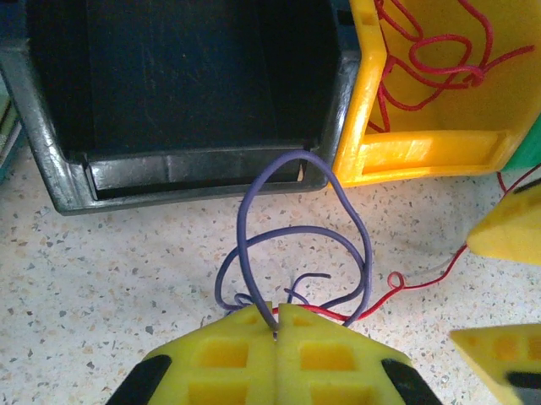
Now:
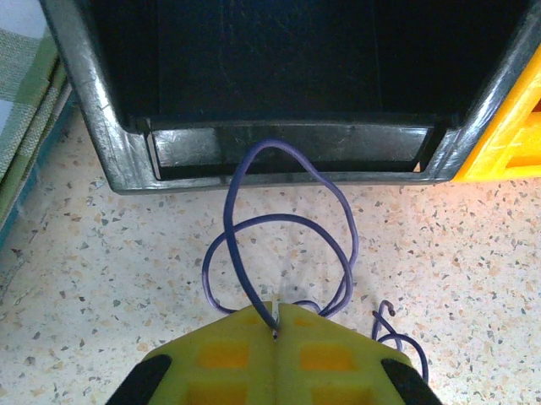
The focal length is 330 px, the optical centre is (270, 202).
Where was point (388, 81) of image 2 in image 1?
[279, 117]
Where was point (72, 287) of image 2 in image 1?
[20, 303]
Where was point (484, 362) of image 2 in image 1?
[379, 330]
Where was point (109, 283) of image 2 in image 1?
[55, 296]
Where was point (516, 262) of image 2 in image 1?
[395, 249]
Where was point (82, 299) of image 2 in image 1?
[30, 313]
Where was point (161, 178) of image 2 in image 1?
[98, 198]
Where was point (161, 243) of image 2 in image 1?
[102, 258]
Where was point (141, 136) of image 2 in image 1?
[80, 166]
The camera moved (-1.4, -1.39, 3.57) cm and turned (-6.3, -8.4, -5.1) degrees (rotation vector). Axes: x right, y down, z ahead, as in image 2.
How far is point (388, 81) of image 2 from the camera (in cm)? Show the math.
Same point in image 1: (279, 117)
Lens distortion: small
With the camera's turn undone = (279, 117) rotated by (6.3, 8.4, 5.1) degrees = (339, 79)
Disparity in x = 339 - 388 = -49 px
Pixels from centre = 339 - 270 = 69 px
Depth = (focal length × move right - pixels from centre × move ahead) / disparity = (330 × (-1.4) - 69 × 3.57) / (-49) = (-462 - 246.33) / (-49) = -708.33 / (-49) = 14.5 cm
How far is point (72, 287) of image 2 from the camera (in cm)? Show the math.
Same point in image 1: (20, 303)
Lens distortion: small
With the camera's turn undone = (20, 303) rotated by (6.3, 8.4, 5.1) degrees = (88, 239)
Disparity in y = 239 - 287 = -48 px
Pixels from centre = 239 - 202 = 37 px
Depth = (focal length × move down - pixels from centre × move ahead) / disparity = (330 × (-1.39) - 37 × 3.57) / (-48) = (-458.7 - 132.09) / (-48) = -590.79 / (-48) = 12.3 cm
